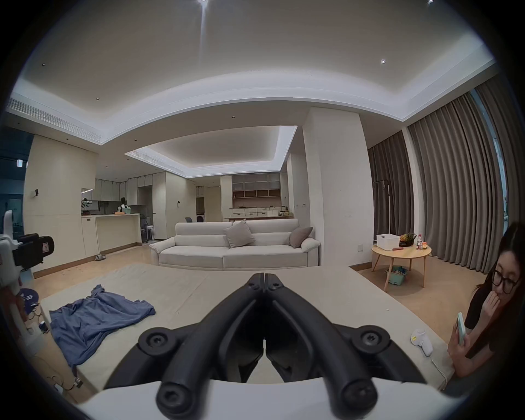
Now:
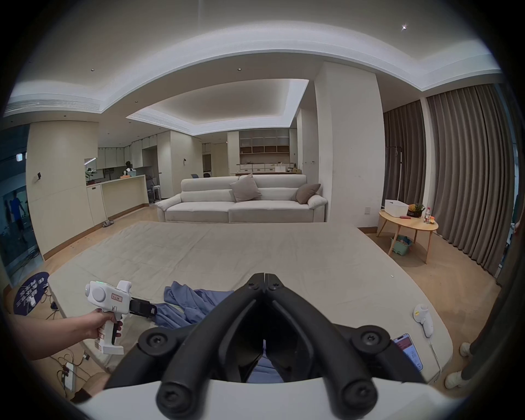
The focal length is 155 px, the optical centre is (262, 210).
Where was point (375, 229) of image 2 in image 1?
[370, 264]
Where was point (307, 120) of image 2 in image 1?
[297, 164]
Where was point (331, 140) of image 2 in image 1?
[320, 184]
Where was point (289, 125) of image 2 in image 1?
[279, 170]
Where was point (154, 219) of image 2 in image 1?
[148, 261]
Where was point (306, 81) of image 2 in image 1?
[294, 127]
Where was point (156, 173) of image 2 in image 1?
[150, 213]
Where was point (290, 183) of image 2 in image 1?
[283, 228]
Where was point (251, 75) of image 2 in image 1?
[244, 122]
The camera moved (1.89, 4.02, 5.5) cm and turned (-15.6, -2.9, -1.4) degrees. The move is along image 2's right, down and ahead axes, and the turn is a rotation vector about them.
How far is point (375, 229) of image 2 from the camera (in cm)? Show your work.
Match in image 1: (370, 264)
Lens distortion: too large to triangulate
Depth by eye ~ 185.2 cm
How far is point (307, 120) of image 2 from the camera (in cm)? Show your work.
Match in image 1: (297, 164)
Lens distortion: too large to triangulate
Depth by eye ~ 330.6 cm
